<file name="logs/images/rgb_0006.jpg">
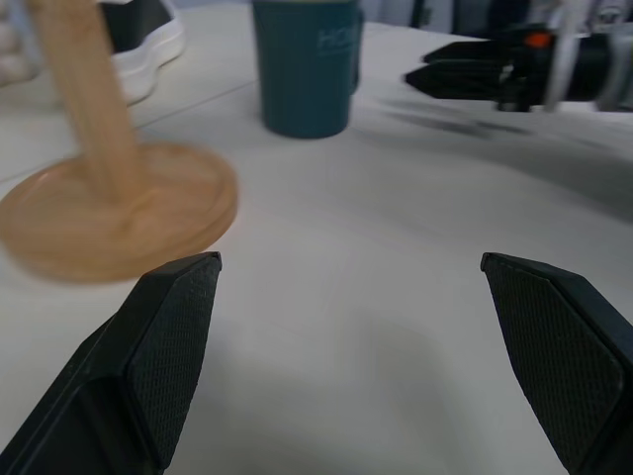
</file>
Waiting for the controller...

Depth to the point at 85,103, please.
Around 18.0 centimetres
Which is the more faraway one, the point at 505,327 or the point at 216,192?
The point at 216,192
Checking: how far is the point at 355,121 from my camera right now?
Around 33.4 centimetres
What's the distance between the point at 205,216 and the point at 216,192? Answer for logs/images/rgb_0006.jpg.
Around 2.2 centimetres
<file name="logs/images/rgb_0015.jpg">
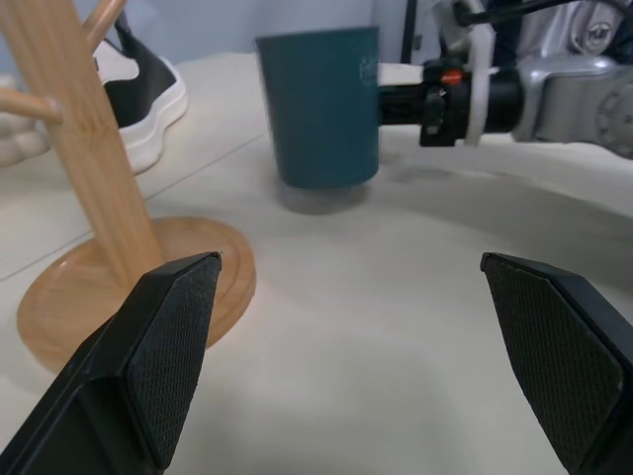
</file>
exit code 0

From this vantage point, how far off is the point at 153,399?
Around 6.4 centimetres
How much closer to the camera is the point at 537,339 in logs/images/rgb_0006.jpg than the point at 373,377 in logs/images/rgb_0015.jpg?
9.7 centimetres
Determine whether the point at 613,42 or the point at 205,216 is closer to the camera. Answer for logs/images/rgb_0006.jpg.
The point at 205,216
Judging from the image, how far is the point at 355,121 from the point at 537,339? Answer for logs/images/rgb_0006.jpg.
Around 28.4 centimetres
